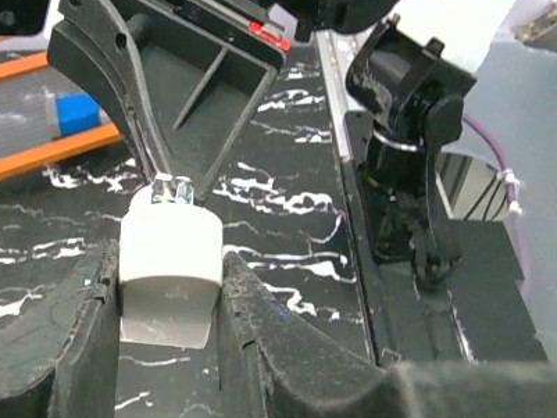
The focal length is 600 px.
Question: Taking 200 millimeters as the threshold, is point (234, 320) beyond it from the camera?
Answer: No.

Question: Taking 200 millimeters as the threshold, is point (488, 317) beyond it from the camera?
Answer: Yes.

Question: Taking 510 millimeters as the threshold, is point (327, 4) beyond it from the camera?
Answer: No.

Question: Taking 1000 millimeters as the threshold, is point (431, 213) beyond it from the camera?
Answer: No.

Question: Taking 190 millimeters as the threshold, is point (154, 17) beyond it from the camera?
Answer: Yes.

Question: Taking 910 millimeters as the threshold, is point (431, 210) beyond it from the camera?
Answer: No.

